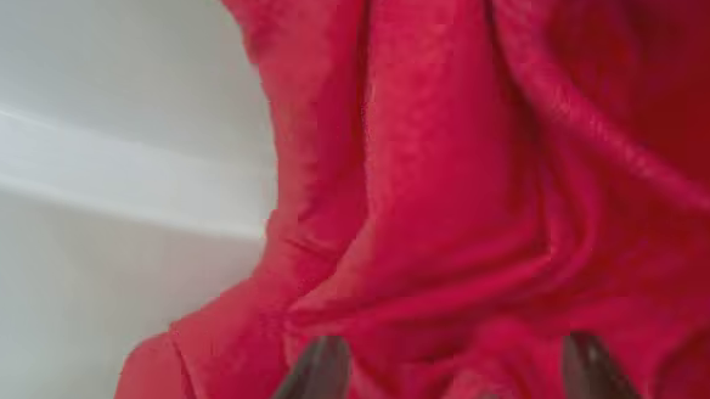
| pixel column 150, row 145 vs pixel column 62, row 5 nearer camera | Pixel column 62, row 5. |
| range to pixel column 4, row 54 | 16 cm. |
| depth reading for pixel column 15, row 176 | 19 cm. |
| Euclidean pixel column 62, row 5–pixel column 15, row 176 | 6 cm. |
